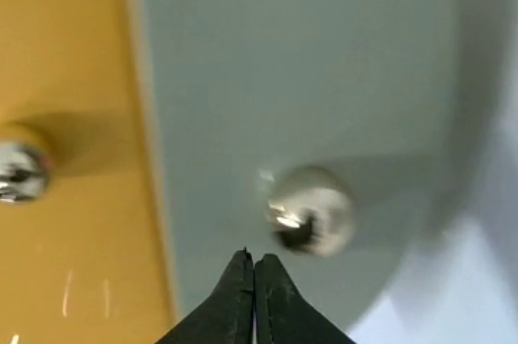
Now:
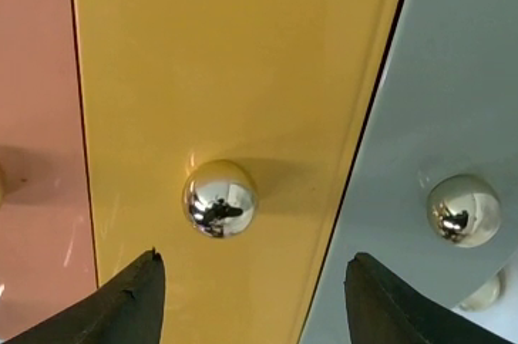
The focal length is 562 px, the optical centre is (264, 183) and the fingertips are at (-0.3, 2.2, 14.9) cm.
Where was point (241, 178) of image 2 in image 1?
[34, 138]
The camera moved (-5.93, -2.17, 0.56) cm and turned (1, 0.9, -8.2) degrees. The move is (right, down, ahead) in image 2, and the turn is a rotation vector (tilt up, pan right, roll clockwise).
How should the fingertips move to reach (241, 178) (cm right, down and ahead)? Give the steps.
Match in image 1: (34, 138)
Lens distortion: small
With the camera's turn undone = (34, 138) rotated by (-1, -0.9, 8.2) degrees = (32, 114)
Disparity in x = 32 - 241 = -209 px
Pixels from centre = 32 - 264 = -232 px
Depth = (focal length · move right - pixels from centre · move ahead) / disparity = (562 · (-5.93) - (-232) · 0.56) / (-209) = (-3332.66 - (-129.92)) / (-209) = -3202.74 / (-209) = 15.3 cm
Right of the camera = (x - centre x) · depth / focal length = (241 - 264) · 15.3 / 562 = -0.6 cm
Down from the camera = (y - centre y) · depth / focal length = (178 - 183) · 15.3 / 562 = -0.1 cm
From the fingertips = (right, down, depth) - fingertips = (-0.6, -0.1, 15.3) - (-0.3, 2.2, 14.9) = (-0.3, -2.3, 0.4) cm
Between the fingers? no
